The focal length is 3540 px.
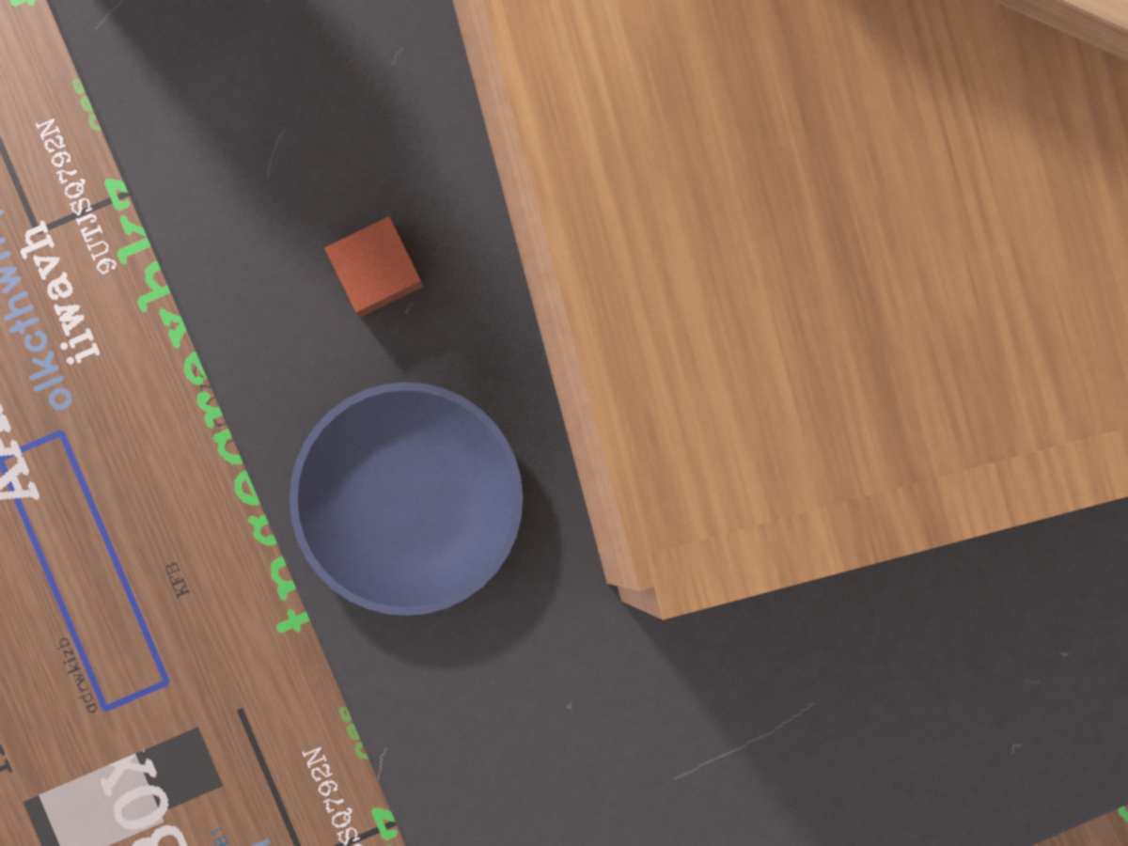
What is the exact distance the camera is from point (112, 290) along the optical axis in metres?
2.04

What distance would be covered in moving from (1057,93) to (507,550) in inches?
20.31

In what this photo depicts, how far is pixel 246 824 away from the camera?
2.03 meters

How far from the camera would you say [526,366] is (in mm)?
1329

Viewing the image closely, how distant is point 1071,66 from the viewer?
0.82m

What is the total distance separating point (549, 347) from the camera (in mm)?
1207

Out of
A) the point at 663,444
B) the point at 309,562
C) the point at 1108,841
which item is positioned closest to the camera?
the point at 663,444

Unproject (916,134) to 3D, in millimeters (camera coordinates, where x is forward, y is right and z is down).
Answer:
(822, 82, -67)

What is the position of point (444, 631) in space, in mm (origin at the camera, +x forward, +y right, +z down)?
(1325, -45, 78)

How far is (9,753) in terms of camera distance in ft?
6.66

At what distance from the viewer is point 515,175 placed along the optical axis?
0.99 m

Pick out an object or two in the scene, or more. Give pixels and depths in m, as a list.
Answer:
- block (373, 267): 1.304 m

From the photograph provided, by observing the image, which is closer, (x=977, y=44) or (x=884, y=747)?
(x=977, y=44)

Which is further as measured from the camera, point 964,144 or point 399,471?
point 399,471

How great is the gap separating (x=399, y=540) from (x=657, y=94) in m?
0.52

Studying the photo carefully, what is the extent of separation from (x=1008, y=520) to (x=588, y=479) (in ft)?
1.02

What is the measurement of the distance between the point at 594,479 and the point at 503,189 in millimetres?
315

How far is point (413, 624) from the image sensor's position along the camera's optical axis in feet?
4.35
